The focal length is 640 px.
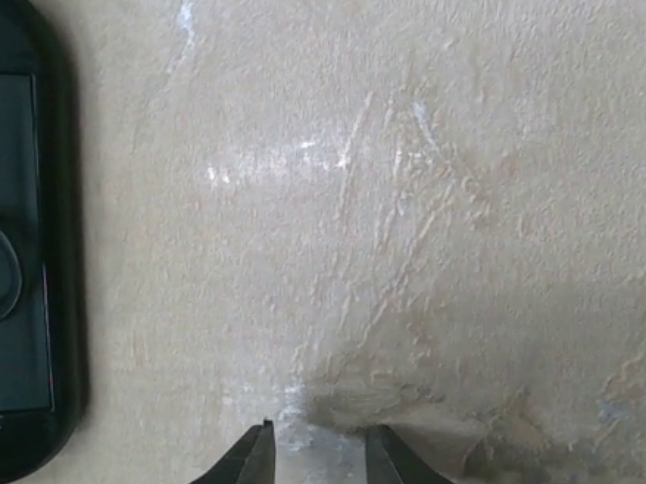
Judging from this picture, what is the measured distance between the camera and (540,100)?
0.124 meters

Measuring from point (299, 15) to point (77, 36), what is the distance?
0.063 metres

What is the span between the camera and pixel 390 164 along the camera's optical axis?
5.44 inches

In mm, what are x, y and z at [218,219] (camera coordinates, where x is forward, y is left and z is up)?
(158, 26, 5)

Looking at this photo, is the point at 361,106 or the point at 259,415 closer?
the point at 361,106

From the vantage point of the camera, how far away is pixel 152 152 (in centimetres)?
16.2

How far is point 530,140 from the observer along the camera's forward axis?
12.6 centimetres

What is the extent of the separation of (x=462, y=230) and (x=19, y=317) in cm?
11.5

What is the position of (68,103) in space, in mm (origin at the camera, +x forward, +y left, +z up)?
(170, 67, 36)

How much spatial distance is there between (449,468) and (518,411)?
0.89 inches

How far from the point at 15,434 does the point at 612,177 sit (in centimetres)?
16.2

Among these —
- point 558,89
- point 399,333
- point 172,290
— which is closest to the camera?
point 558,89

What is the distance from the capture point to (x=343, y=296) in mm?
148

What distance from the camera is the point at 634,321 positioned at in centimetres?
12.4

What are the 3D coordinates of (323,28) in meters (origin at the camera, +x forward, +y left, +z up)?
(0.139, 0.000, 0.046)

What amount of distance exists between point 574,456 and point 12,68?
0.155 m

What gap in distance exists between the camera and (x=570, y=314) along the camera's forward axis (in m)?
0.129

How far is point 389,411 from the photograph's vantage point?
0.489 feet

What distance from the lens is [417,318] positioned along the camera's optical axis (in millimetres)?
142

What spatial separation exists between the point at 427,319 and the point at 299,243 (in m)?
0.035

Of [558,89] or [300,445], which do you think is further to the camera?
[300,445]

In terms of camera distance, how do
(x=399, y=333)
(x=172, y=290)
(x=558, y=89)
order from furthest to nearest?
(x=172, y=290) > (x=399, y=333) > (x=558, y=89)

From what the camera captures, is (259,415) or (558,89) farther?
(259,415)
